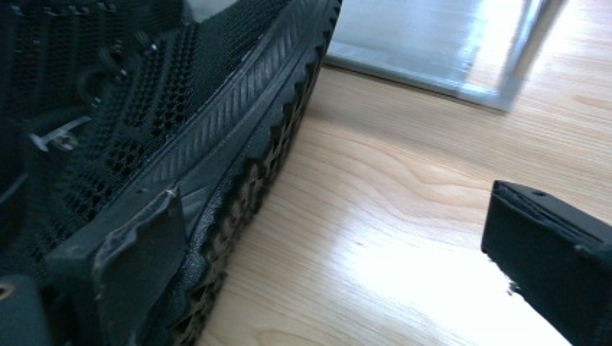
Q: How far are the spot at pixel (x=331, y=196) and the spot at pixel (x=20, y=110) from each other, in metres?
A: Approx. 0.199 m
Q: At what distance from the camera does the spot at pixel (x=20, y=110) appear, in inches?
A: Approx. 7.6 in
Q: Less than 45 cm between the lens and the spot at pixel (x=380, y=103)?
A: Yes
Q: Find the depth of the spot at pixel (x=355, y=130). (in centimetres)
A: Approx. 22.4 cm
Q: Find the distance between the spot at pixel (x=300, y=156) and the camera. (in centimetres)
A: Approx. 21.7 cm
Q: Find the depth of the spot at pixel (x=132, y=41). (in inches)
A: Approx. 9.7 in
